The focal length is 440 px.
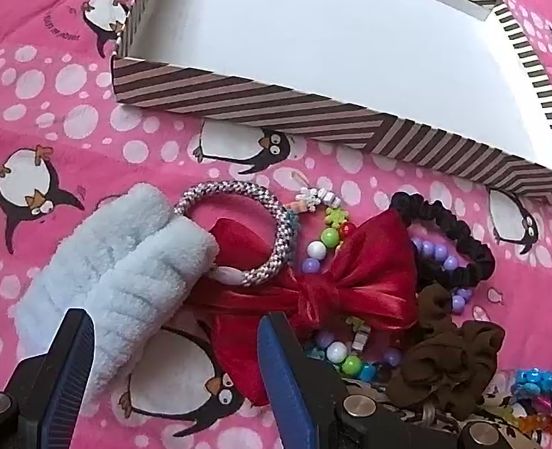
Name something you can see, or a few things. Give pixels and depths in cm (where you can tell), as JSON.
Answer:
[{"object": "red bow", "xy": [322, 295], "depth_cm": 18.0}, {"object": "pink-and-white beaded ring", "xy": [236, 239]}, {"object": "pale blue fluffy band", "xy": [123, 267]}]

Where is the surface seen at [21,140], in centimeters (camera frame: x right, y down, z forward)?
(-13.2, -4.5, 19.9)

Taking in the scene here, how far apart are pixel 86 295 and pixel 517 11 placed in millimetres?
533

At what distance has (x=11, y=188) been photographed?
0.189 metres

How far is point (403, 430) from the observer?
0.076m

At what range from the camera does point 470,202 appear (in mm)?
267

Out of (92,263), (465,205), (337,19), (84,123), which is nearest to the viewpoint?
(92,263)

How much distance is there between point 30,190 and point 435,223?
0.739 ft

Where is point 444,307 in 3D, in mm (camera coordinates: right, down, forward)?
(81, 38, 193)

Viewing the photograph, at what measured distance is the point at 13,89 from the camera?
0.213 meters

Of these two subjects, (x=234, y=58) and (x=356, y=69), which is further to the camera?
(x=356, y=69)

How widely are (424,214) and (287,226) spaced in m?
0.092

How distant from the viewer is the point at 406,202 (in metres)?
0.235

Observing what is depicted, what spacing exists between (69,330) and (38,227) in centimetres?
10.8

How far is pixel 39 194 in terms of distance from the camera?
0.192 meters

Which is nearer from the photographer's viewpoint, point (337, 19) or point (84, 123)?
point (84, 123)

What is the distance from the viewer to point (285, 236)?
19.1cm

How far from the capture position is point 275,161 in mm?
238
